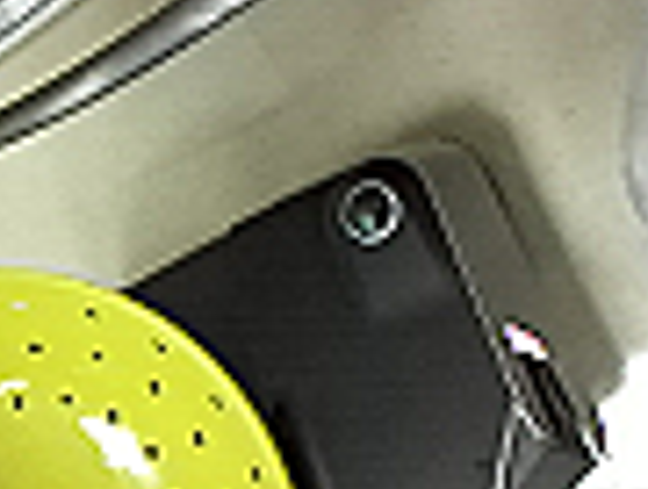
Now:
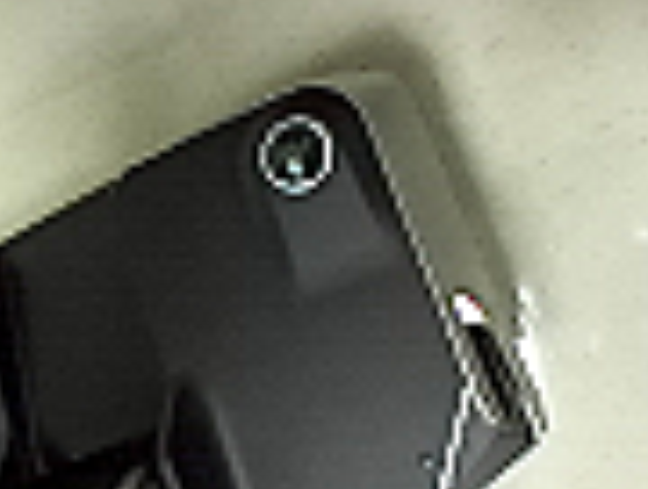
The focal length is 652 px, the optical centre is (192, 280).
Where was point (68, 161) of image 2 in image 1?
[187, 217]
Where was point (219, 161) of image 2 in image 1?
[307, 218]
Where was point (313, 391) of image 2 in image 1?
[385, 410]
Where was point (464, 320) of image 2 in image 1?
[515, 347]
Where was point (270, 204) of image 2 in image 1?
[349, 253]
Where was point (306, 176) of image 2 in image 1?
[377, 229]
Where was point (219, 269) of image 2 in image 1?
[307, 306]
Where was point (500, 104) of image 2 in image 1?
[576, 165]
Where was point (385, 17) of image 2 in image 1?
[467, 93]
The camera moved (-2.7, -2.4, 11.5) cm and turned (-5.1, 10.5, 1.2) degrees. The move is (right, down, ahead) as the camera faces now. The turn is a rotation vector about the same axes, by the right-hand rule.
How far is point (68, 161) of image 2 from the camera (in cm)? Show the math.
Match in image 1: (187, 217)
Lens distortion: small
Corrected for the turn = (187, 217) rotated by (5.1, -10.5, -1.2) degrees = (63, 157)
Disparity in x = 63 - 68 = -5 px, too small to triangulate
Depth by eye ≈ 90.5 cm
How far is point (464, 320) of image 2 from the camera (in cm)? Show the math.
Match in image 1: (515, 347)
Lens distortion: small
Corrected for the turn = (515, 347) rotated by (5.1, -10.5, -1.2) degrees = (377, 281)
Disparity in x = 377 - 464 = -87 px
Pixels from centre = 377 - 192 = 185 px
Depth = (focal length * move right - pixels from centre * move ahead) / disparity = (652 * (-2.7) - 185 * 11.5) / (-87) = (-1760.4 - 2127.5) / (-87) = -3887.9 / (-87) = 44.7 cm
